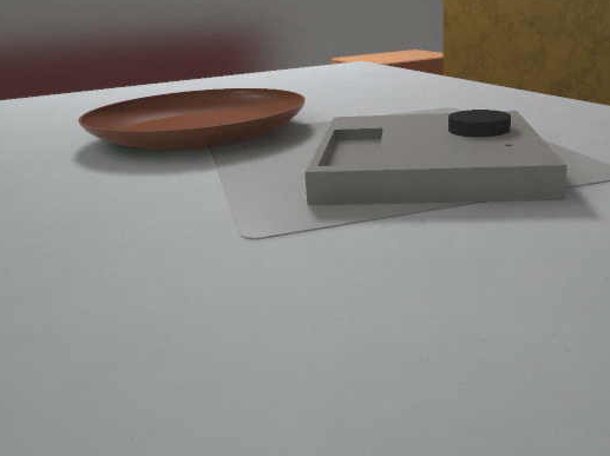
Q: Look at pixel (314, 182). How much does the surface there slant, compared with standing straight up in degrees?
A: 0
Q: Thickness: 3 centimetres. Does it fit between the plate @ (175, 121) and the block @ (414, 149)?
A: Yes.
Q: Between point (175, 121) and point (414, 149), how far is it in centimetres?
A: 35
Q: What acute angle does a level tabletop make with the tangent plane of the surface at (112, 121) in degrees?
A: 32
